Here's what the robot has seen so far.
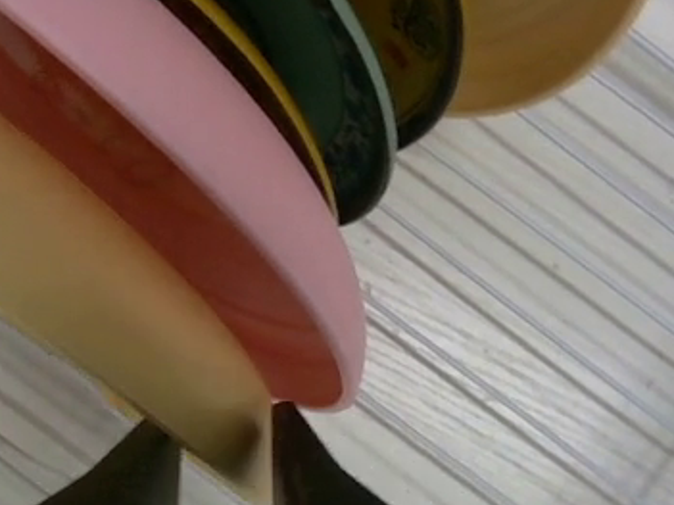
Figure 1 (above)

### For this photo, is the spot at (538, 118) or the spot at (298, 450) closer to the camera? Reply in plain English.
Should be the spot at (298, 450).

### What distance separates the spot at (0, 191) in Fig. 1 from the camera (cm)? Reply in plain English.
Depth: 10.6 centimeters.

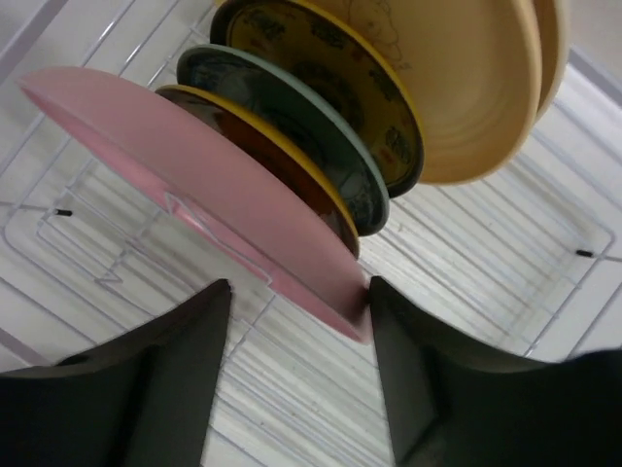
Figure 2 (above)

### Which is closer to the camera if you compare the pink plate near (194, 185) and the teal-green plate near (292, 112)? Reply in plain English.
The pink plate.

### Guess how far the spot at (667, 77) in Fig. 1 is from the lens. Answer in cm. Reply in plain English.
It's 33.6 centimeters away.

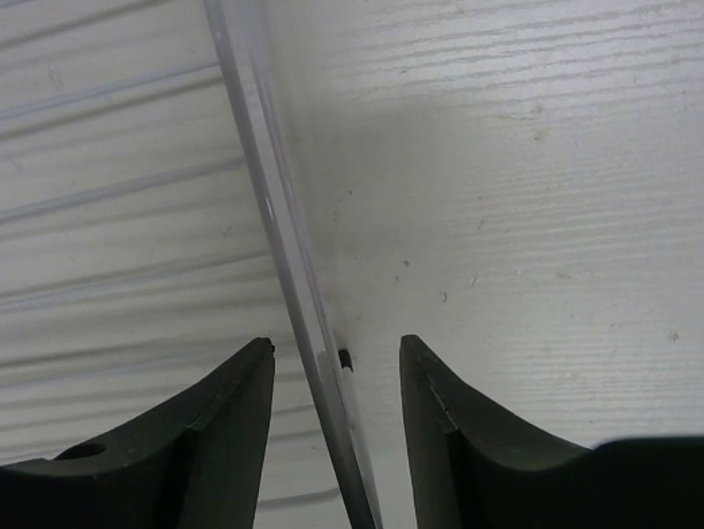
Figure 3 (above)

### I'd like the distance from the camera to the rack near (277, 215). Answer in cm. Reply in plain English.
Roughly 19.8 centimeters from the viewpoint.

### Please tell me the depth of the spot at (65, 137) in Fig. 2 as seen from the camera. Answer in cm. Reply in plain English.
The camera is 30.1 centimeters from the spot at (65, 137) in Fig. 2.

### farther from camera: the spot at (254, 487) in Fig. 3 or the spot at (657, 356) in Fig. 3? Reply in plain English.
The spot at (657, 356) in Fig. 3 sits farther back.

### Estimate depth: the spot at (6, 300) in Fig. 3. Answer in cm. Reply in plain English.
Maybe 22.1 centimeters.

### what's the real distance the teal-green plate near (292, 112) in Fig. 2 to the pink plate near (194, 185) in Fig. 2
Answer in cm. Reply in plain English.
Somewhere around 9.2 centimeters.

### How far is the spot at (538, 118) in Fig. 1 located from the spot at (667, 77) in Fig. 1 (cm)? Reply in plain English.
Around 5.7 centimeters, point to point.

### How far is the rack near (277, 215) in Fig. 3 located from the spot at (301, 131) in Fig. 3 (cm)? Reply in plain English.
Roughly 3.2 centimeters in a straight line.

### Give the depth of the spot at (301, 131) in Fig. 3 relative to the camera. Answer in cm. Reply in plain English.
Close to 18.8 centimeters.

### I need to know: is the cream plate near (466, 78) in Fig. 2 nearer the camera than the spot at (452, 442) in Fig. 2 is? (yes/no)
No.

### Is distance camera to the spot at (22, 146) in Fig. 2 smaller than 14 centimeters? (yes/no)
No.

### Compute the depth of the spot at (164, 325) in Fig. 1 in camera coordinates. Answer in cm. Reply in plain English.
Somewhere near 12.1 centimeters.

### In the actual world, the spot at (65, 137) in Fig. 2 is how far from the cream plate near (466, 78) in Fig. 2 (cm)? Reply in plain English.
About 29.5 centimeters, straight-line.

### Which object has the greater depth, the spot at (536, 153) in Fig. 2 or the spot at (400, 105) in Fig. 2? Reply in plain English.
My answer is the spot at (536, 153) in Fig. 2.

